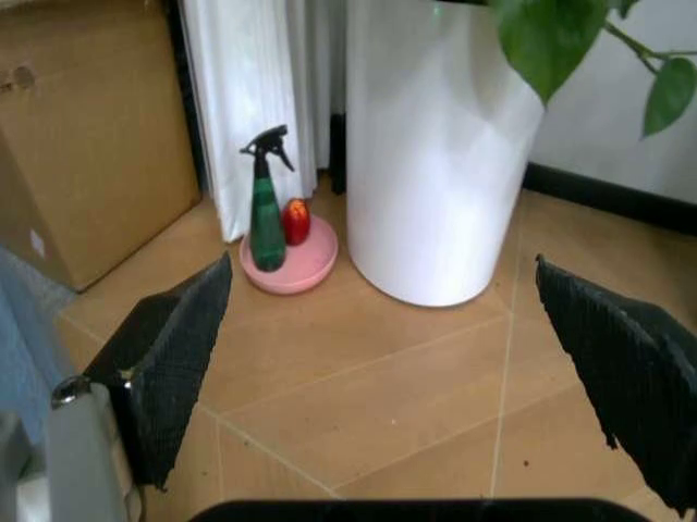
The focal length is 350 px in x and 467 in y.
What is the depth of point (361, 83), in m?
0.594
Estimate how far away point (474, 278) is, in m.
0.677
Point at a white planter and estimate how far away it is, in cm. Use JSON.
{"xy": [442, 152], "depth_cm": 54.4}
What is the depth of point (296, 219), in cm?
76.3
